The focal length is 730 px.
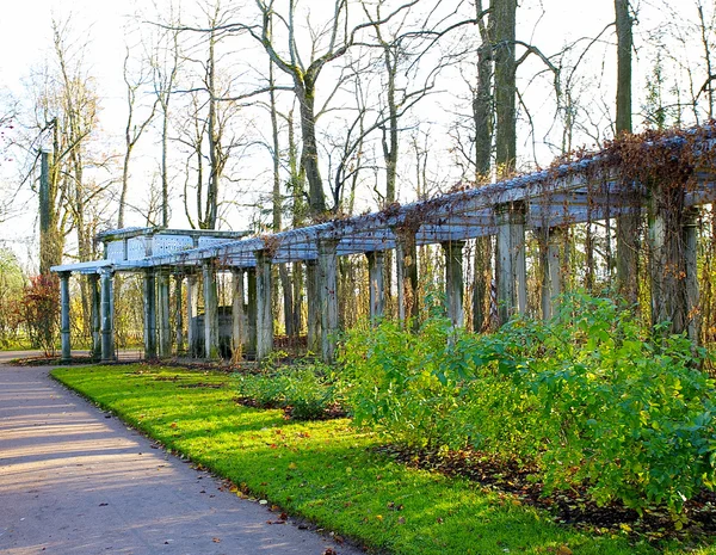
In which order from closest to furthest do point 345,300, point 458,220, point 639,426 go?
point 639,426 → point 458,220 → point 345,300

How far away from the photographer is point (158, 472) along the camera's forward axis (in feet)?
25.9

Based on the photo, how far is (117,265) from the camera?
2400 centimetres

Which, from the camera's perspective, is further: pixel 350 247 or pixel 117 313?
pixel 117 313

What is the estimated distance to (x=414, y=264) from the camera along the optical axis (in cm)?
1548

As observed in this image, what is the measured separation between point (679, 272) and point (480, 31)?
8459mm

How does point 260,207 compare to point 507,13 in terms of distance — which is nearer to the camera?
point 507,13

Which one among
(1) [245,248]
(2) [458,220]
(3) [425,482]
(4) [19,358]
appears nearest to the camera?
(3) [425,482]

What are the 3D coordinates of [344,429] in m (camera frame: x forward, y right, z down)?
(9.59, -0.18, 1.98)

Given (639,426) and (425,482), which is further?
(425,482)

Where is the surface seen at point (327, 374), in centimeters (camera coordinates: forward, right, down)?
(1081, -45, 143)

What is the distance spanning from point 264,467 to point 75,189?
3154 cm

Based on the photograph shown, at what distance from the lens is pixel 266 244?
17312 millimetres

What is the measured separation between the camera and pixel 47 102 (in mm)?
34812

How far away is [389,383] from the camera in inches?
291

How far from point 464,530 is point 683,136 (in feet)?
17.9

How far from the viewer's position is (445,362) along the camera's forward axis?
583 centimetres

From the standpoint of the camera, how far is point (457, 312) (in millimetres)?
15969

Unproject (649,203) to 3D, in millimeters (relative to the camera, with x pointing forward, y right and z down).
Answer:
(9117, 3627, -920)

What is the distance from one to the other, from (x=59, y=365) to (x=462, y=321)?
577 inches

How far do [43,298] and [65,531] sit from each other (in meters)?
22.8

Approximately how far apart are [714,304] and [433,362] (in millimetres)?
4398

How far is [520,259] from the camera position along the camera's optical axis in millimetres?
11203
